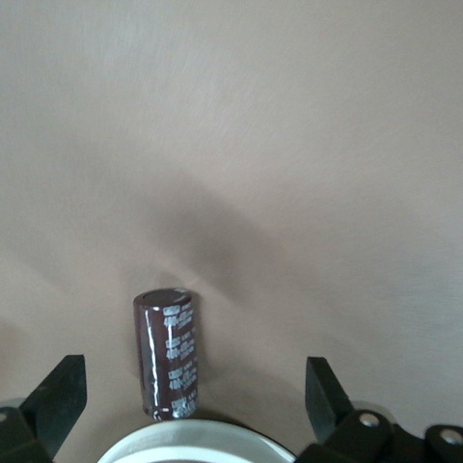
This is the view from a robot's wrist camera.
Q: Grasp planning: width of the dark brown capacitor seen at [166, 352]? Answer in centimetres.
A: approximately 2.9 cm
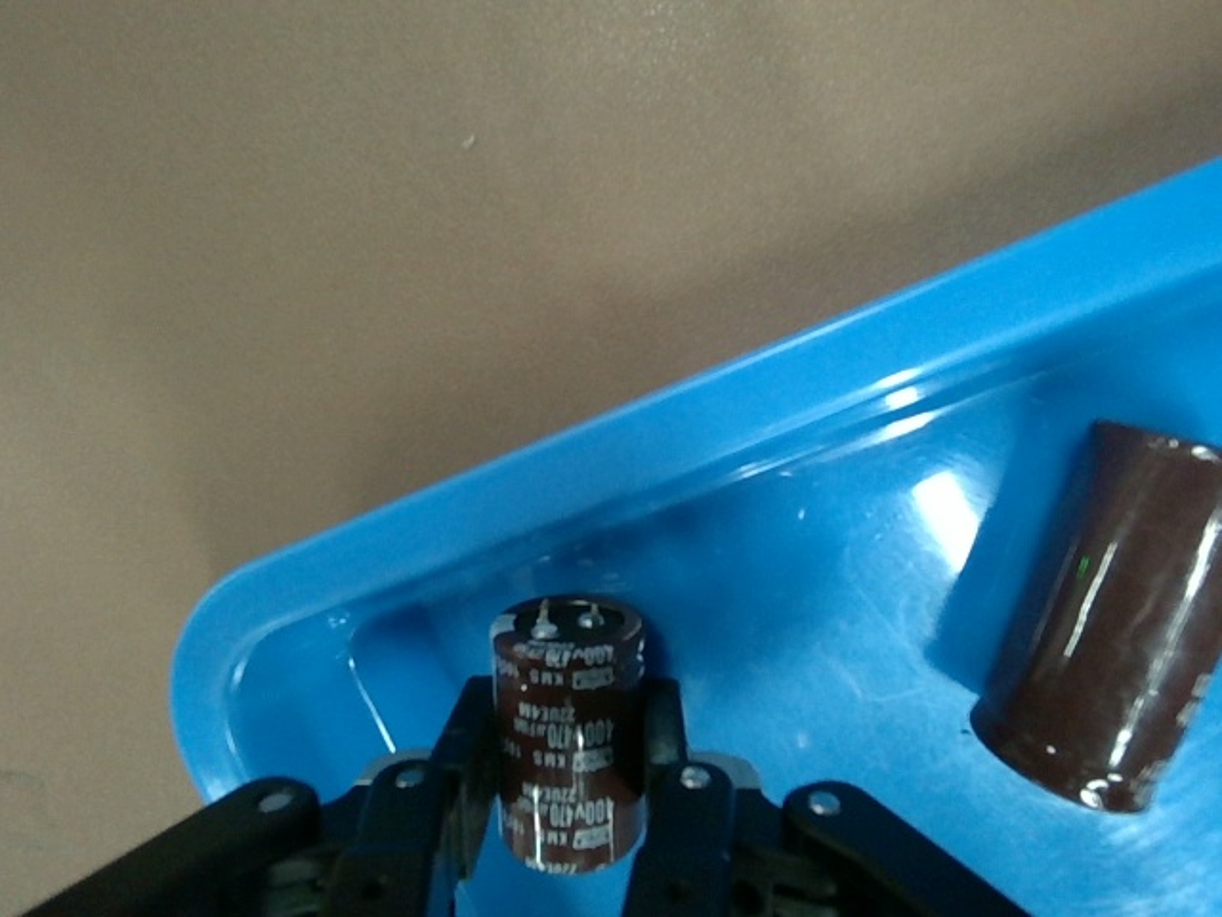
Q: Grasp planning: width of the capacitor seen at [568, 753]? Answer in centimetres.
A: approximately 2.7 cm
